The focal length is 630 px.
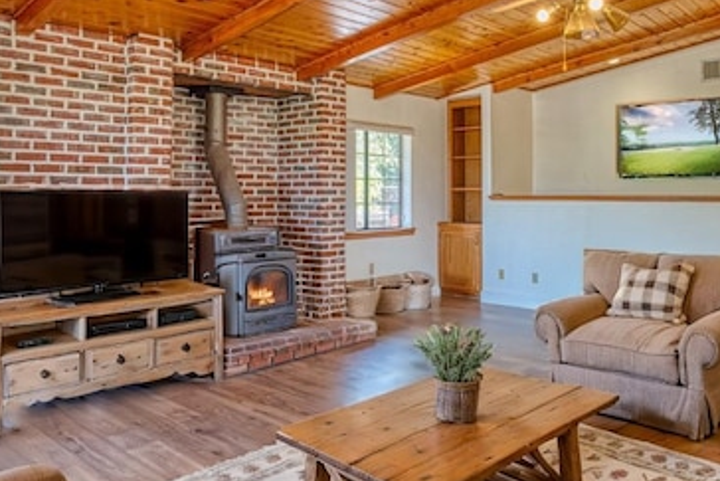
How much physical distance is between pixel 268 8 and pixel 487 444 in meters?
3.13

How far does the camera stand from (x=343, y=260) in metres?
5.89

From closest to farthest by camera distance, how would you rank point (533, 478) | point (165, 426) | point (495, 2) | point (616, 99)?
point (533, 478) < point (165, 426) < point (495, 2) < point (616, 99)

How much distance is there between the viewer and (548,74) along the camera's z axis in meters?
7.13

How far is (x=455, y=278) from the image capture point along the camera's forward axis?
7.91 meters

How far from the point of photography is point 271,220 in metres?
5.99

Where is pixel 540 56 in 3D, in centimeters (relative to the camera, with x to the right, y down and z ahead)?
(199, -203, 670)

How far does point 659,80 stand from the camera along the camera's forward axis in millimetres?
6956

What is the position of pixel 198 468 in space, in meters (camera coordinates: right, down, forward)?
(-0.76, 1.06, 3.14)

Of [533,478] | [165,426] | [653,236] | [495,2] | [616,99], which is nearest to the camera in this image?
[533,478]

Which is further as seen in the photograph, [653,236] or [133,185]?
[653,236]

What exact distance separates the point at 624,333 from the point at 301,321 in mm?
2829

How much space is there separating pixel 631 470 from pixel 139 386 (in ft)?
10.1

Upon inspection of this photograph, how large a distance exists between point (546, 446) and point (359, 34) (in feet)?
11.4

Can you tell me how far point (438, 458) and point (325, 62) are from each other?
4077mm

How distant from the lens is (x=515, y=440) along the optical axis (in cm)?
231

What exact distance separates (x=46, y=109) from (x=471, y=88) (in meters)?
5.00

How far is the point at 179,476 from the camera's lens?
10.0 feet

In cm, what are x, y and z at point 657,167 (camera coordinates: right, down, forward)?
(338, -84, 701)

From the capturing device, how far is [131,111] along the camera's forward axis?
181 inches

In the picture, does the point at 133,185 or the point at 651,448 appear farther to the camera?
the point at 133,185

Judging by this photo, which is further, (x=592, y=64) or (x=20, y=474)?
(x=592, y=64)

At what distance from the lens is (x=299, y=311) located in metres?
5.93
